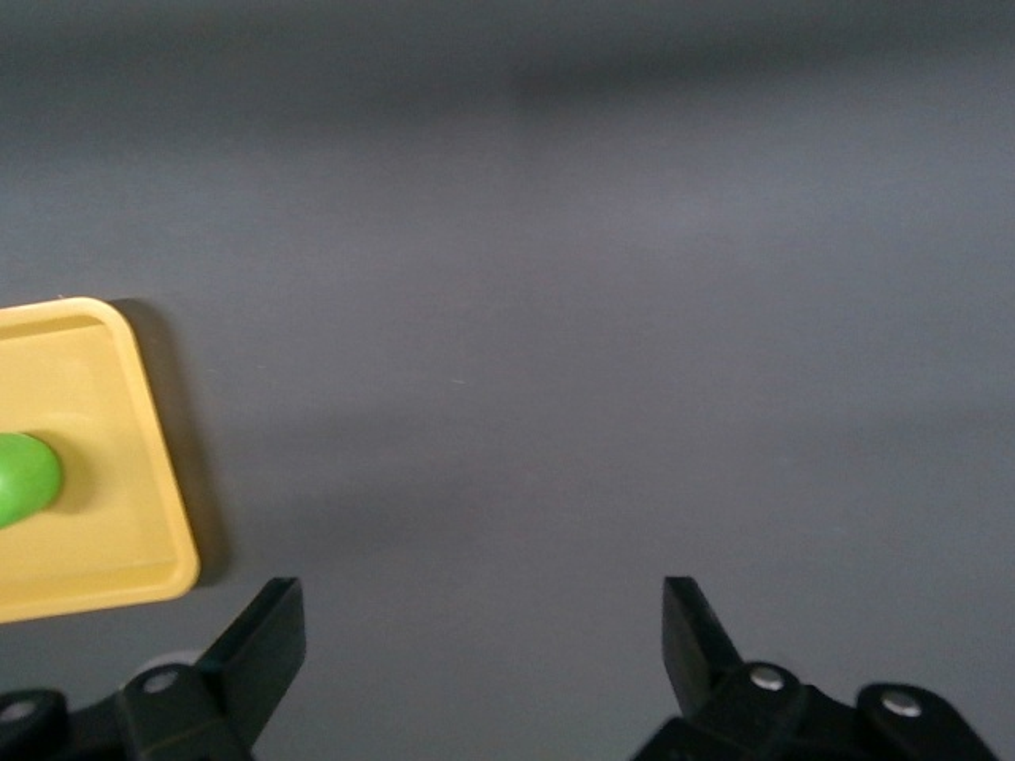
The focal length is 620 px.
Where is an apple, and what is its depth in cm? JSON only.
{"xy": [26, 481], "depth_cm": 48.8}
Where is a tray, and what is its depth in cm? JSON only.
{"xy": [97, 579], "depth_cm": 55.3}
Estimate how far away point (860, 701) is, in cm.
10.3
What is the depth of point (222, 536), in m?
0.553
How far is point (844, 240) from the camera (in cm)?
50.0
